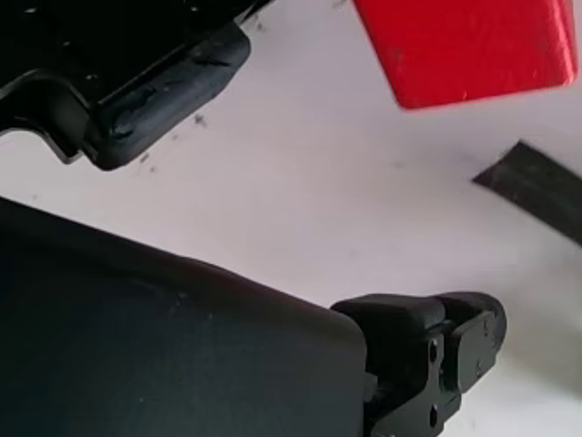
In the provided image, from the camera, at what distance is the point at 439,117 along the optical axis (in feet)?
0.788

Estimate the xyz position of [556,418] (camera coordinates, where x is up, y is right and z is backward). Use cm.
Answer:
(-11.0, 14.6, -38.5)

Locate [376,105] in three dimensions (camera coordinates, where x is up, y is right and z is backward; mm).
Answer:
(40, 31, -242)

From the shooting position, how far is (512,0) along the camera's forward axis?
0.142 metres

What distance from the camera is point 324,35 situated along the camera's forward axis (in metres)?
0.223

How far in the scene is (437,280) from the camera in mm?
314

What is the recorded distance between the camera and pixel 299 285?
1.123 feet

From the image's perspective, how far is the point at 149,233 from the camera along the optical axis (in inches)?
13.11

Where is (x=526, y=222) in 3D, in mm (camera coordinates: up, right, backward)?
(-2, 94, -272)

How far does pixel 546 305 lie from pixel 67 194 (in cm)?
22.6

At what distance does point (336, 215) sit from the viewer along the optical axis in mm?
296

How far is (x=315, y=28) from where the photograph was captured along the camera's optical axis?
0.222 m

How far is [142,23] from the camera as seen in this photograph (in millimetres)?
81
